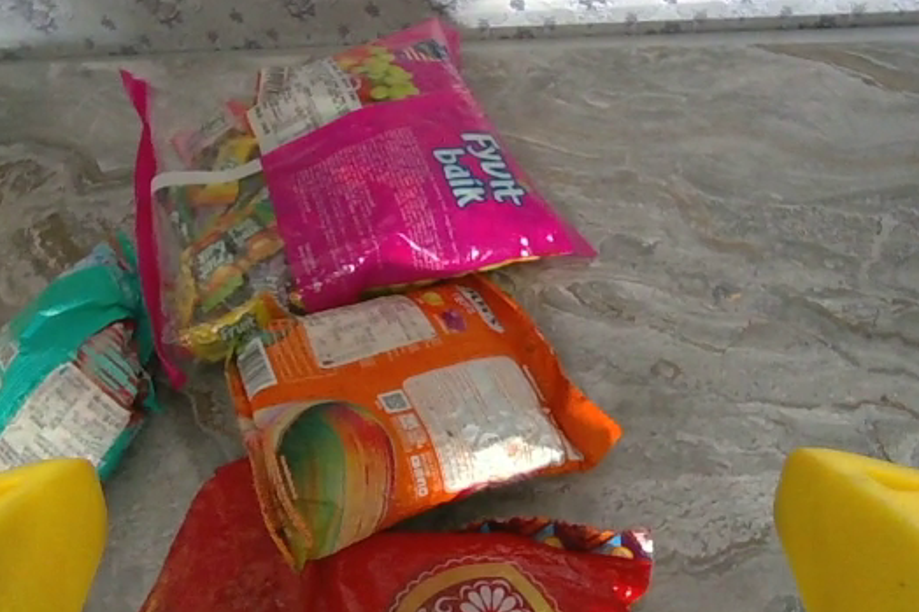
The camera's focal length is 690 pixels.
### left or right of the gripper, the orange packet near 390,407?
That's left.

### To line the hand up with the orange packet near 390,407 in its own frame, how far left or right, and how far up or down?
Move 0.8 in left and 4.9 in down.

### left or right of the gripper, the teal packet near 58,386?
That's left.

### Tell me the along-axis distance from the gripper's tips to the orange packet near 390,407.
6.5 in forward.

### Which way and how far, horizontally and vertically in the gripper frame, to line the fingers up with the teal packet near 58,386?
Move the gripper 7.1 in left and 5.3 in down.

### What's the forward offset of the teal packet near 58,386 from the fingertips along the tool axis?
Looks like 7.7 in.

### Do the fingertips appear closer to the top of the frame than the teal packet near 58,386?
No.

